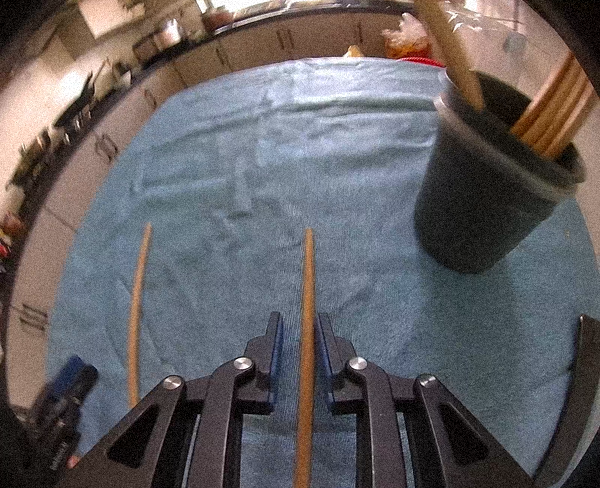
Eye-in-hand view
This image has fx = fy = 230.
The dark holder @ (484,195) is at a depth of 2.6 in.
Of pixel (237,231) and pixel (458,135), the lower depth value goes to pixel (458,135).
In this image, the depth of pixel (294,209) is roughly 6.4 in.
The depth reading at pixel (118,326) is 6.0 in.
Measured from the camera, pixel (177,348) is 5.4 in away.
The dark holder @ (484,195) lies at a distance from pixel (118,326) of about 10.4 in.
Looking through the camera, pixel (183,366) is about 5.1 in away.
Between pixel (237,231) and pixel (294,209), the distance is 1.8 in.
